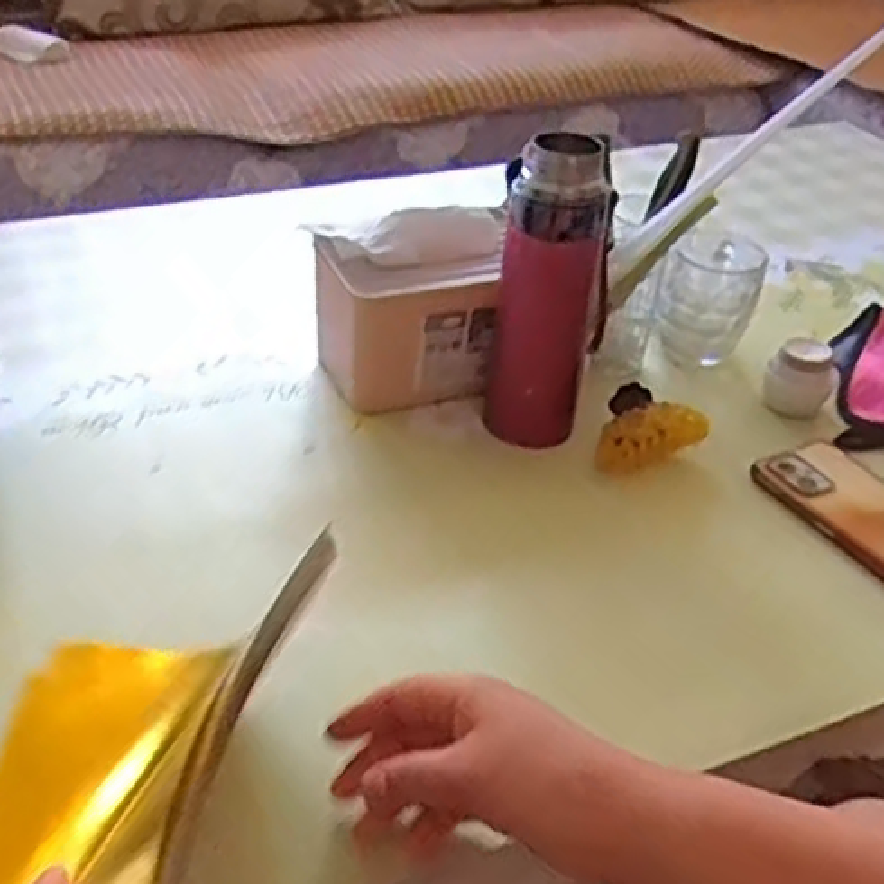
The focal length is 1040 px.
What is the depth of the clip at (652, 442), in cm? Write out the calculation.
Opposite edges: (594, 457), (708, 419)
Actual size ≈ 8.5 cm
Size in pixels = sqrt((708 - 594)^2 + (457 - 419)^2) = 120 px
Distance = focal length * actual size / size in pixels = 1040 * 8.5 / 120 = 73.7 cm
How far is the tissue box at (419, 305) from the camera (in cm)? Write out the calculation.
Opposite edges: (473, 208), (472, 395)
Actual size ≈ 14.1 cm
Size in pixels = sqrt((473 - 472)^2 + (395 - 208)^2) = 187 px
Distance = focal length * actual size / size in pixels = 1040 * 14.1 / 187 = 78.4 cm
